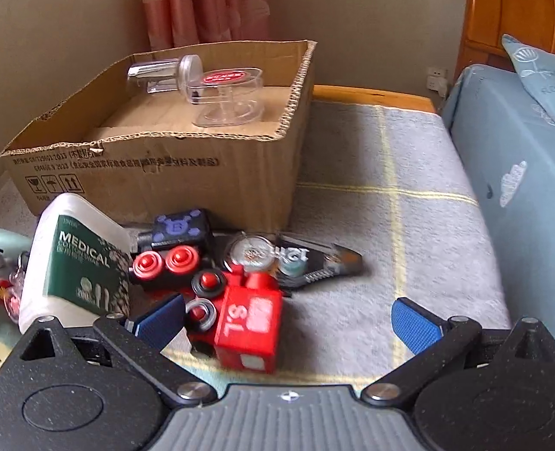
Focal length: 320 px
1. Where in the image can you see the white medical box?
(x=74, y=264)
